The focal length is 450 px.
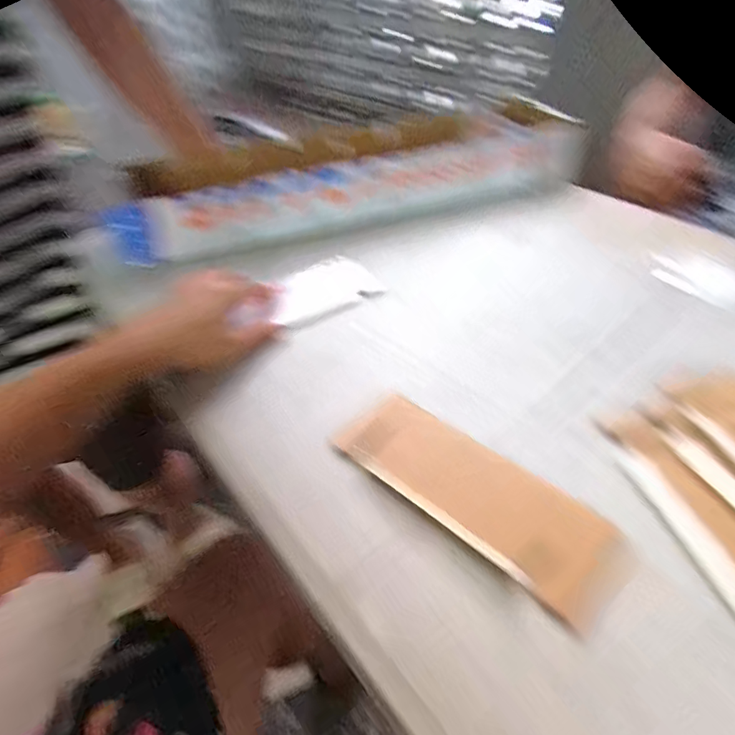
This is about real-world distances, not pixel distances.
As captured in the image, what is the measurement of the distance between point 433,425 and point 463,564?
10.4 cm

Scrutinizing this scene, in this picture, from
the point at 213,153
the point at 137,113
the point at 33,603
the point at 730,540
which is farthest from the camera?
the point at 33,603

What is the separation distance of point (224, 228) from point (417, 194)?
26.4 centimetres

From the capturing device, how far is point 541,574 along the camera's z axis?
0.294 m

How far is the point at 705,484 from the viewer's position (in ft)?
1.035

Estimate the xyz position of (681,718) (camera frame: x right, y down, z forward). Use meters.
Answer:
(0.170, 0.190, 0.246)

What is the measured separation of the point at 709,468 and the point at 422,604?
22.4cm

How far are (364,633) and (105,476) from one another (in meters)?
0.547

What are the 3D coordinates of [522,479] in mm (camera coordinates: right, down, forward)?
(112, 81, 329)

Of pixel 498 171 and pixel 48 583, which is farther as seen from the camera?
pixel 48 583

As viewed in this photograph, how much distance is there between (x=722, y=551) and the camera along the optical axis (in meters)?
0.286

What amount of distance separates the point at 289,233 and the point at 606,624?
0.533 m

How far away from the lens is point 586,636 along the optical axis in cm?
27.7

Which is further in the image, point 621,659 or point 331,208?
point 331,208

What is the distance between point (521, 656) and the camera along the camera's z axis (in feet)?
0.921

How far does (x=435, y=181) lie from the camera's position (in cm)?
63.1

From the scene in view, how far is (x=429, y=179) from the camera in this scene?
24.75 inches

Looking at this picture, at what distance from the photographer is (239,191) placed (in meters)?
0.561

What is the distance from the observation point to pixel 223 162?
95.2cm

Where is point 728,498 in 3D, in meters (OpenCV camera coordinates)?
(0.244, 0.088, 0.307)

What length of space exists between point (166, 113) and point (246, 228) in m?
0.191

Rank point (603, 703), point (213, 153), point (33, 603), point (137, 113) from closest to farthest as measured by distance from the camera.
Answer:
point (603, 703) → point (137, 113) → point (213, 153) → point (33, 603)

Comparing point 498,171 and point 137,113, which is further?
point 498,171
